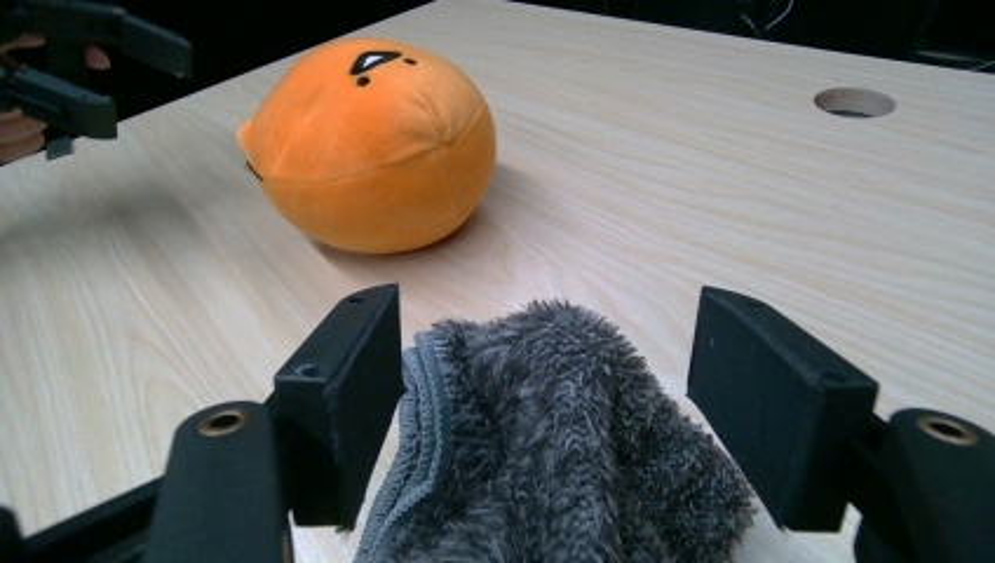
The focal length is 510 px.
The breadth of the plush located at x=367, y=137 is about 12 centimeters.
